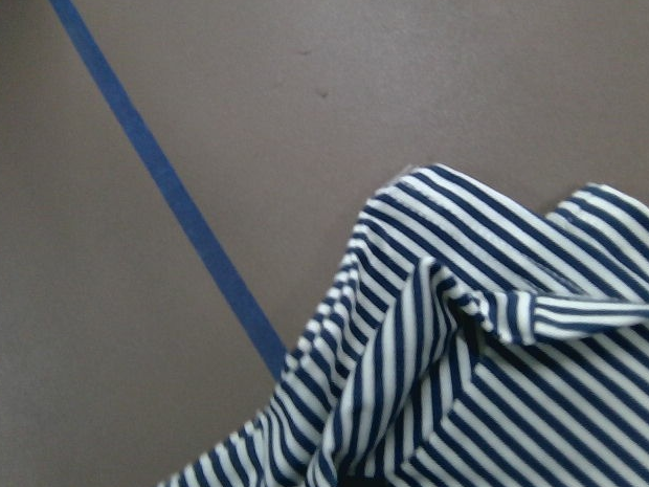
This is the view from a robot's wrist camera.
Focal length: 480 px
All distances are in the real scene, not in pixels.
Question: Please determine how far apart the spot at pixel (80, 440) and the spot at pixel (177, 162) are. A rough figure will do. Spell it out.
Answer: twelve centimetres

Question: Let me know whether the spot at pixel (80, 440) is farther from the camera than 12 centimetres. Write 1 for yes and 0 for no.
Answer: 1

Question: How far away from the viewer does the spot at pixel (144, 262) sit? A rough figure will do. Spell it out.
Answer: twenty centimetres

